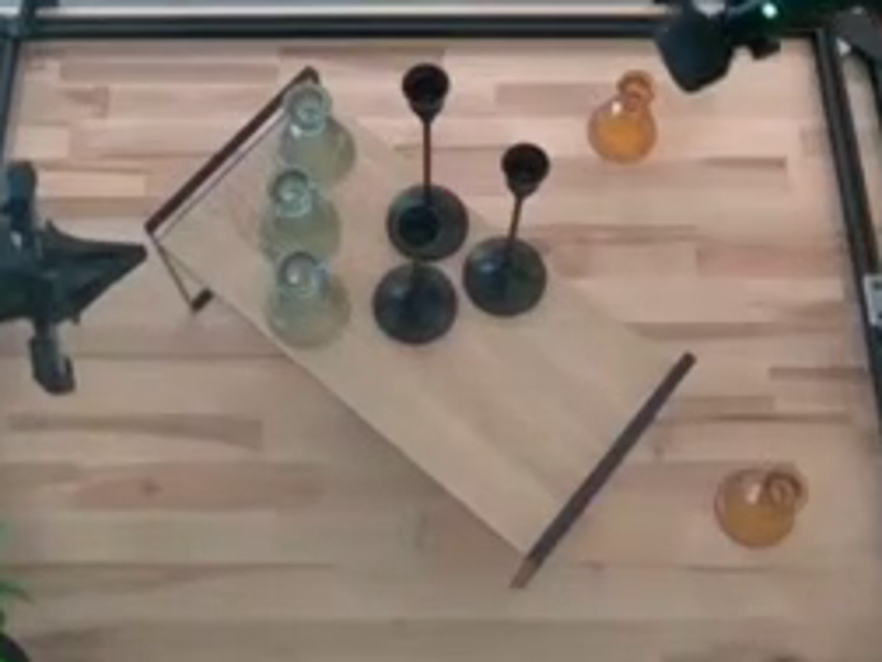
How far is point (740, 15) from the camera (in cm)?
90.6
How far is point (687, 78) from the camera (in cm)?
89.2
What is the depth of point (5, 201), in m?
0.884
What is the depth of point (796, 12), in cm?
86.2
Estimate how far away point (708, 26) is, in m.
0.896
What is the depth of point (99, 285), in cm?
89.7
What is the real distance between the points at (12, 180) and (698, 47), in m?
0.556
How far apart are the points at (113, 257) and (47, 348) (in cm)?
9.1
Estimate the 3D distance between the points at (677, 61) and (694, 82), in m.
0.022
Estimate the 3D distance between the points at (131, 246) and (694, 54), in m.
0.474
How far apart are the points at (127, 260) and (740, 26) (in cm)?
53.1
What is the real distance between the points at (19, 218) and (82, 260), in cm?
6.1
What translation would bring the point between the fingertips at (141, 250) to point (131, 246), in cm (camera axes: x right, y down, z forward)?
-0.7, -0.3, -0.6
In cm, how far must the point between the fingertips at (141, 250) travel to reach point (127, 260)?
1.6
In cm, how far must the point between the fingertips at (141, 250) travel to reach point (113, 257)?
2.4
